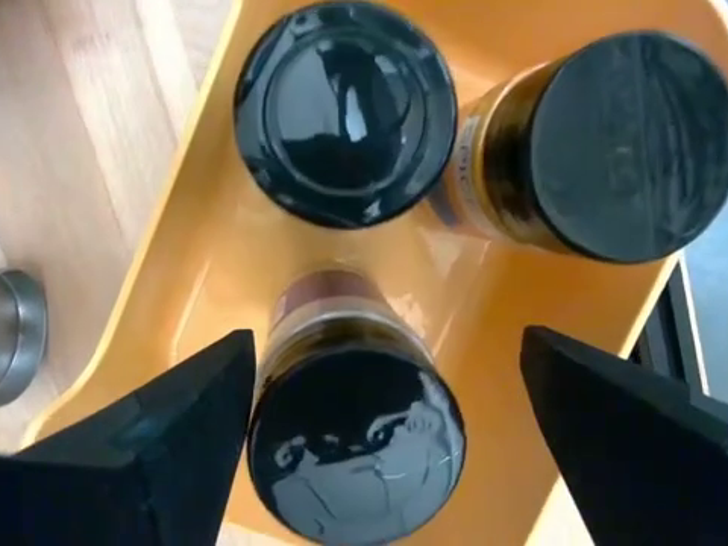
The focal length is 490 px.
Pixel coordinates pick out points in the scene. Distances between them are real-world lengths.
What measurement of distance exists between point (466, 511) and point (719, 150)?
13.2 cm

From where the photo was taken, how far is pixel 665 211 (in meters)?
0.098

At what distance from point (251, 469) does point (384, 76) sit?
0.262 ft

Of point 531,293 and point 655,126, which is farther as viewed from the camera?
point 531,293

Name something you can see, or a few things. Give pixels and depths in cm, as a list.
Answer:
- yellow tray [194, 288]: 20.0 cm

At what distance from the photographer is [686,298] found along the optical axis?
0.701 ft

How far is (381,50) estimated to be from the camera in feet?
0.320

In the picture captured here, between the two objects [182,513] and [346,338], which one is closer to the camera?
[182,513]

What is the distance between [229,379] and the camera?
8.9cm

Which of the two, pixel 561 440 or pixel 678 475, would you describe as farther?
pixel 561 440

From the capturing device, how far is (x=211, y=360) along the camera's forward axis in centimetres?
8.9

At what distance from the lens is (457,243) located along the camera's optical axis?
21.3 cm

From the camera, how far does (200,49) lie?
19.1 centimetres

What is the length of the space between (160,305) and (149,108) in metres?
0.079

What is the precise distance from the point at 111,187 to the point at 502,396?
6.72 inches

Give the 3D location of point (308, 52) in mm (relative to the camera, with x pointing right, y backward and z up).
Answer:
(-11, -96, 43)

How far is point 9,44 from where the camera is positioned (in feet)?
0.594

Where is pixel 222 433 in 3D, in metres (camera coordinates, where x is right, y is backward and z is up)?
(-0.025, -0.086, -0.028)
